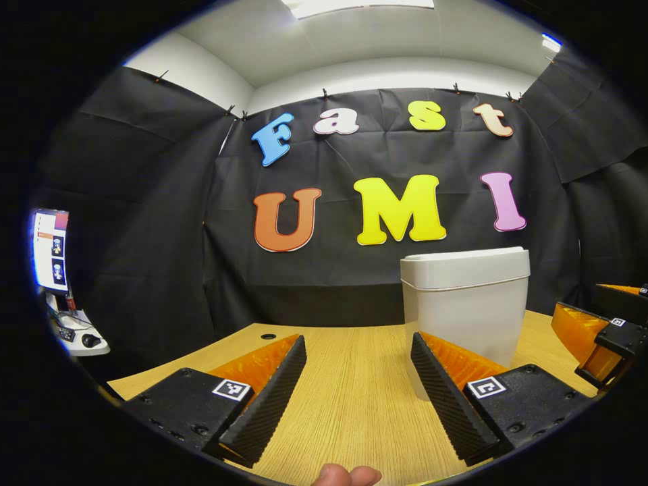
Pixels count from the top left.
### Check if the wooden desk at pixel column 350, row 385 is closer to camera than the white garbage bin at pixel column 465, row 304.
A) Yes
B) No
B

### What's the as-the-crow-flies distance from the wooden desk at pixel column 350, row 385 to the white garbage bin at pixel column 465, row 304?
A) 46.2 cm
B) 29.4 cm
B

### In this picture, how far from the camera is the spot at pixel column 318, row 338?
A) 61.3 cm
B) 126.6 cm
A

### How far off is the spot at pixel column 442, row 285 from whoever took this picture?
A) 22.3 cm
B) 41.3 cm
A

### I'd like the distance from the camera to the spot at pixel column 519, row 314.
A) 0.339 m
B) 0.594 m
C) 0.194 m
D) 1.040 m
C

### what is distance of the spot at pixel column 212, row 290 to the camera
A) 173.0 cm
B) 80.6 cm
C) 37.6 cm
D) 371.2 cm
B

